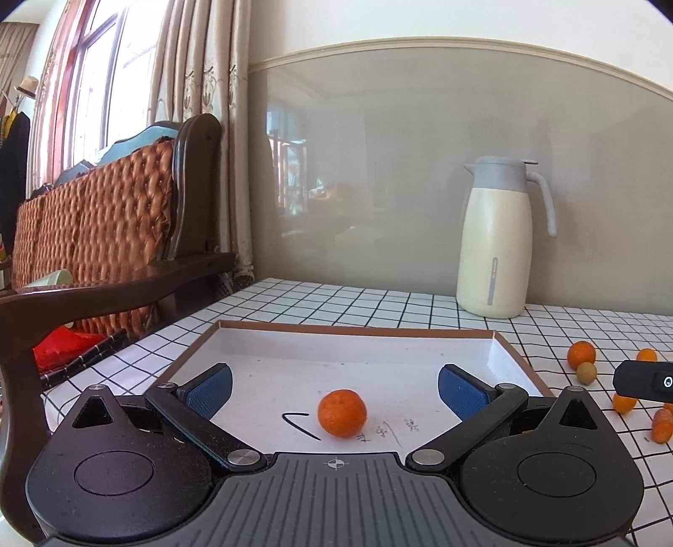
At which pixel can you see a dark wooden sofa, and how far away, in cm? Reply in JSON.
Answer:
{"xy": [105, 261], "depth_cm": 64.3}

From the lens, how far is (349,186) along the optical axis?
0.652 m

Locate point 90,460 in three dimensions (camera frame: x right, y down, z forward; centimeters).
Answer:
(-5.5, 3.8, 4.6)

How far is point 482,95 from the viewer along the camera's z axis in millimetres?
504

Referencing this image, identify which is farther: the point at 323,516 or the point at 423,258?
the point at 423,258

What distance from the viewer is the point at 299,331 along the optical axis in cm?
35.2

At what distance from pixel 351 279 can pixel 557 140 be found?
0.557m

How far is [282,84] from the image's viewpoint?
635mm

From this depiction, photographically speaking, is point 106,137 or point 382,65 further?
point 106,137

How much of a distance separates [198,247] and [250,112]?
1.190 feet

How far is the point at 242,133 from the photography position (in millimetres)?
660

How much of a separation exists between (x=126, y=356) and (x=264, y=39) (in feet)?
2.660

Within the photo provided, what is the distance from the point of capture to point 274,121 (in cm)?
66.7

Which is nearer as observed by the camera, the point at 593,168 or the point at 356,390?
the point at 356,390

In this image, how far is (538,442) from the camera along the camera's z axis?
58mm

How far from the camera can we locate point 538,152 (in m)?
0.496

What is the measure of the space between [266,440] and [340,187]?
55.5 centimetres

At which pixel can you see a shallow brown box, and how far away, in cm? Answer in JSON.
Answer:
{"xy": [353, 330], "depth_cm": 34.8}

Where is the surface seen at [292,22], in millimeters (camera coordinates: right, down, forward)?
(-114, -700, 591)
